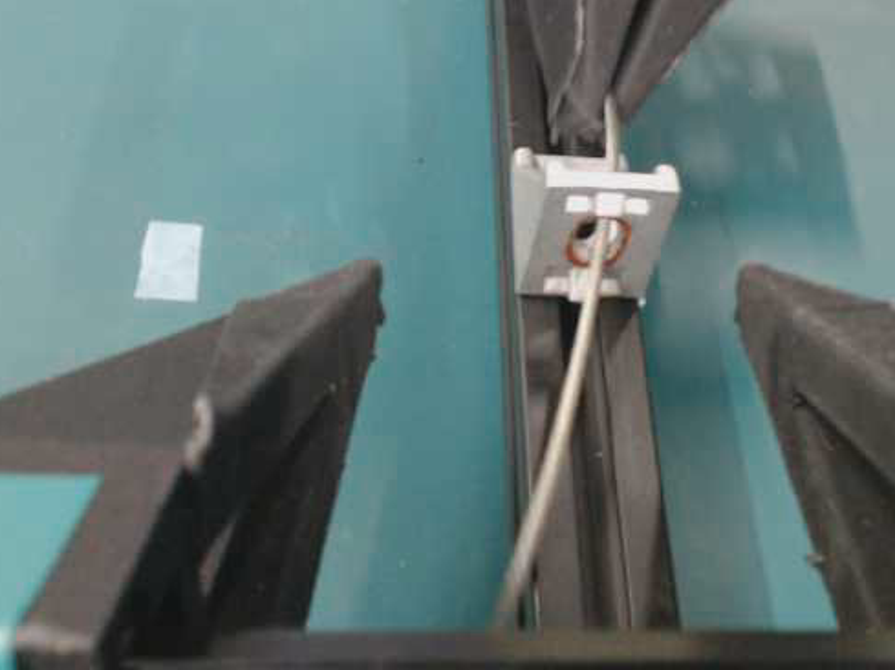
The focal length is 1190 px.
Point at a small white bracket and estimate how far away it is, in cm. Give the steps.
Pixel: (562, 193)
Opposite edges: (582, 296), (598, 158)
Size in pixels = sqrt((598 - 582)^2 + (296 - 158)^2) = 139 px
Physical size: about 2.1 cm
Depth = focal length * physical size / size in pixels = 1190 * 2.1 / 139 = 18.0 cm
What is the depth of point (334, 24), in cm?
26.7
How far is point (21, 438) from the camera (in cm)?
7.9
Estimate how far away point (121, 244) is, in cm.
22.3
